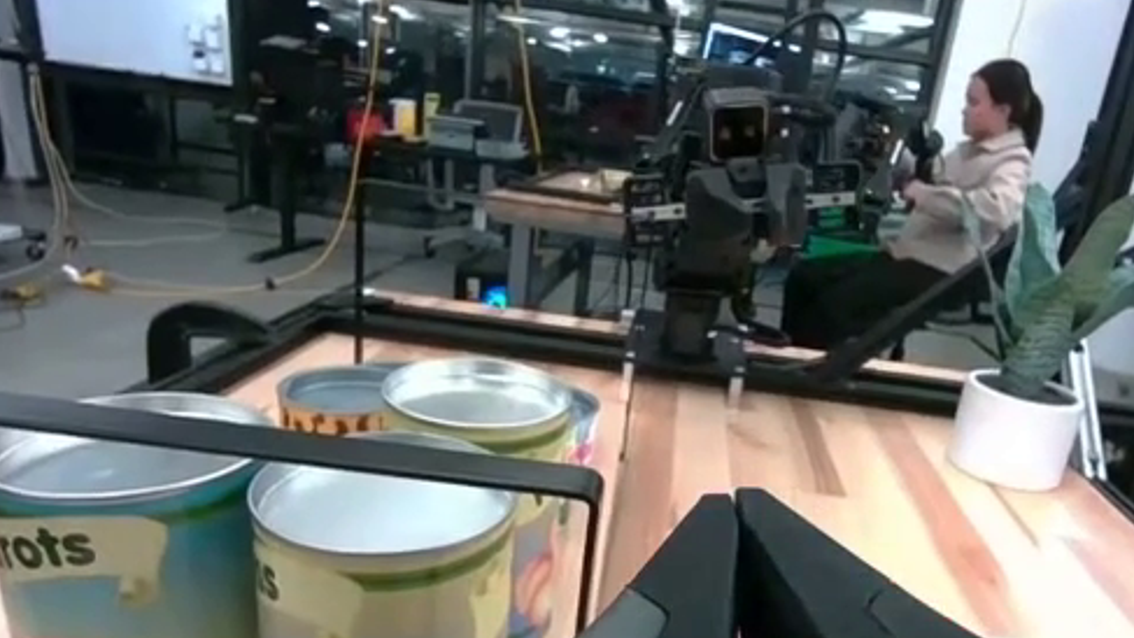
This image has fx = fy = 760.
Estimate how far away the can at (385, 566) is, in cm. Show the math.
True size ≈ 6.1 cm
Edge pixels: (257, 566), (508, 566)
Size in the image = 508 - 257 = 251 px
Distance from the camera = focal length * true size / size in the image = 760 * 6.1 / 251 = 18.5 cm
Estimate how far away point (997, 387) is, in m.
0.632
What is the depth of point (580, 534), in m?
0.382
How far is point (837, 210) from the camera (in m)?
0.600
